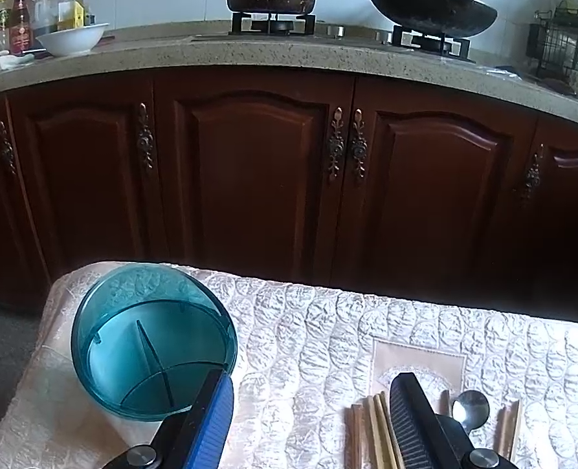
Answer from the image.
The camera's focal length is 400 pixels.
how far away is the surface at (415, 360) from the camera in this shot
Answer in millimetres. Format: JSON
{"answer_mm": 382}
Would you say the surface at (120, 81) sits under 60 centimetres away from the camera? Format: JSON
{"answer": false}
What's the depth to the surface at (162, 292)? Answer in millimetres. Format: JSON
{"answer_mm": 310}
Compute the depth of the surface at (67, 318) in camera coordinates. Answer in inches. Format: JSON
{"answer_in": 15.5}
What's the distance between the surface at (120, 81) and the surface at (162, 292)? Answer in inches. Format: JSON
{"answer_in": 24.2}
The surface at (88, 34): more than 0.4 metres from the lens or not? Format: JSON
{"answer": true}
